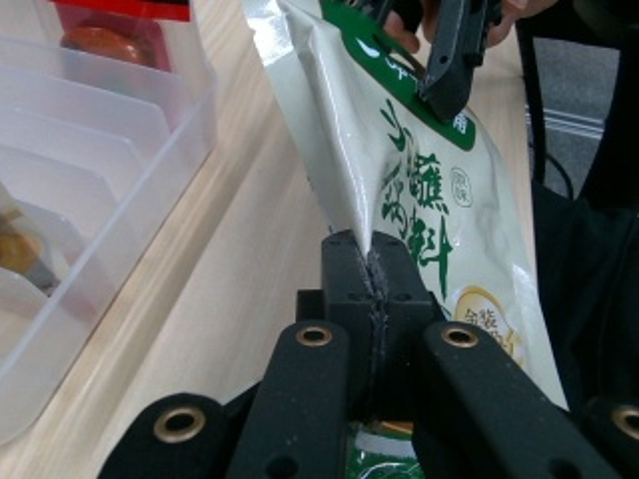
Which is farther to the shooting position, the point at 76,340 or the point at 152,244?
the point at 152,244

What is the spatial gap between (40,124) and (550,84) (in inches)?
59.98

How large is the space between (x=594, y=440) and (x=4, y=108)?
269 mm

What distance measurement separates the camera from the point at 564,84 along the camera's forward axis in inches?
54.30

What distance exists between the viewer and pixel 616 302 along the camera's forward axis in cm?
26.3

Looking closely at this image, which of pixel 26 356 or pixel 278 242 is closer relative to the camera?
pixel 26 356

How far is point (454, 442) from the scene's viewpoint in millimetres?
63

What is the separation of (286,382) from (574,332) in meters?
0.262

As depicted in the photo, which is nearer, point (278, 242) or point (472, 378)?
point (472, 378)

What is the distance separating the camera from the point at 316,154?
0.112 metres

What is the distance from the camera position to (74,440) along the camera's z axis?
0.608ft

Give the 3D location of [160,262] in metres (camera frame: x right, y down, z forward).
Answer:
(-0.087, 0.013, 0.237)

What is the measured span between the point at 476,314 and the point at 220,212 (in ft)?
0.508

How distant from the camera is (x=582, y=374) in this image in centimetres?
25.1

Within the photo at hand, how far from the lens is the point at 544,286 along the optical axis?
292 mm

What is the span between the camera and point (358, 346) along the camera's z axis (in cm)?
7.9

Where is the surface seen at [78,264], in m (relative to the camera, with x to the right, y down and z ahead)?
(-0.099, 0.010, 0.178)
